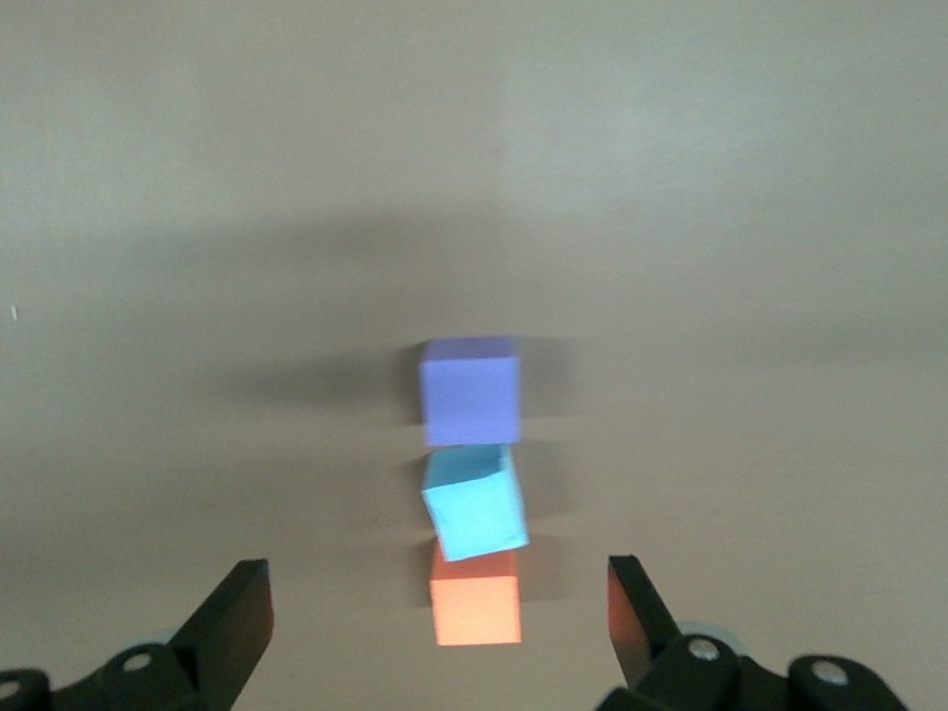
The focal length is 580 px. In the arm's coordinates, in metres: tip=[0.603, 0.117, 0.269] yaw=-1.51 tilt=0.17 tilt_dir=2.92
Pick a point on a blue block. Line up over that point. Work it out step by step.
Blue block: at (471, 489)
Spot straight below the gripper: (472, 362)
Offset right in the image: about -0.002 m
Offset up in the image: about -0.095 m
Image right, in the arm's axes = (cos(yaw), sin(yaw)) = (cos(-1.51), sin(-1.51)) = (0.061, -0.998)
Image up, in the arm's axes = (-sin(yaw), cos(yaw)) = (0.998, 0.061)
Move = offset right * image right + offset up * image up = -0.002 * (0.061, -0.998) + (-0.095) * (0.998, 0.061) = (-0.095, -0.004) m
Target = tip + move = (0.603, 0.117) + (-0.095, -0.004) = (0.508, 0.113) m
Length of the move = sqrt((-0.095)^2 + (-0.004)^2) = 0.095 m
Lined up before the move (within 0.02 m)? 0.095 >= 0.02, so no
